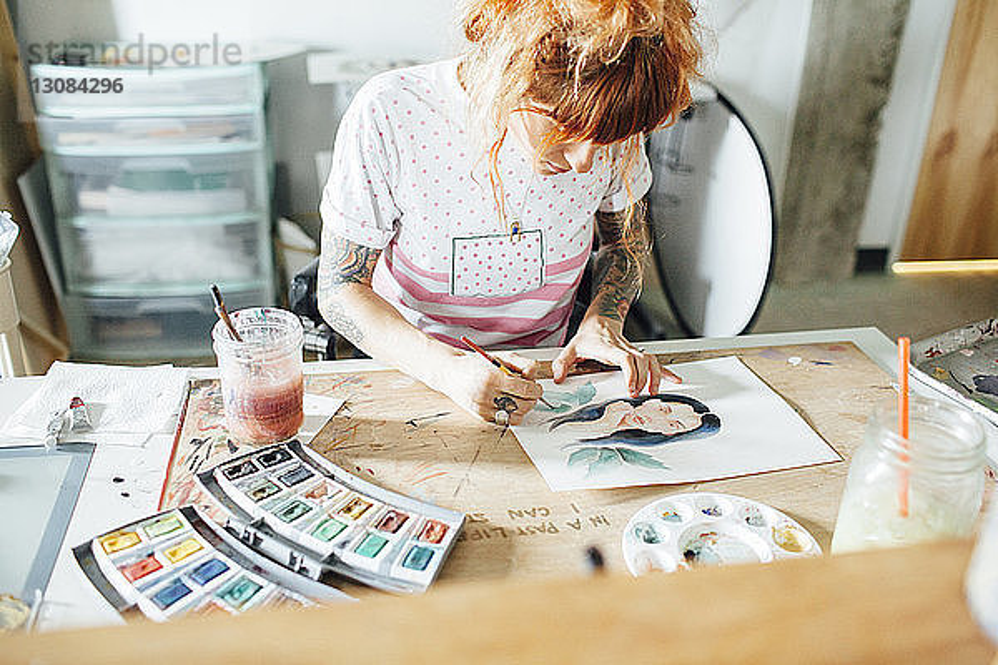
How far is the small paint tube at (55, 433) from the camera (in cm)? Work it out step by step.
Edge pixels: (60, 410), (48, 451)
Physical span across the view ~ 4.8 cm
Apparent span = sqrt((60 - 48)**2 + (451 - 410)**2) = 43 px
Focal length ~ 870 px
Distance from the camera = focal length * physical span / apparent span = 870 * 4.8 / 43 = 97.1 cm
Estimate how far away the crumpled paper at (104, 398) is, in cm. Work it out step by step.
Edge pixels: (0, 421), (174, 421)
Physical span across the view ~ 21.3 cm
Apparent span = 174 - 0 = 174 px
Distance from the camera = focal length * physical span / apparent span = 870 * 21.3 / 174 = 106.5 cm
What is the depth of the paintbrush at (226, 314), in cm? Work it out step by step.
Edge pixels: (211, 284), (237, 341)
Physical span across the view ~ 6.9 cm
Apparent span = sqrt((237 - 211)**2 + (341 - 284)**2) = 63 px
Distance from the camera = focal length * physical span / apparent span = 870 * 6.9 / 63 = 95.3 cm
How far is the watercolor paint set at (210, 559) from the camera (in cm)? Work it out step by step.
Edge pixels: (73, 548), (346, 597)
Physical span across the view ~ 24.6 cm
Apparent span = sqrt((346 - 73)**2 + (597 - 548)**2) = 277 px
Distance from the camera = focal length * physical span / apparent span = 870 * 24.6 / 277 = 77.3 cm
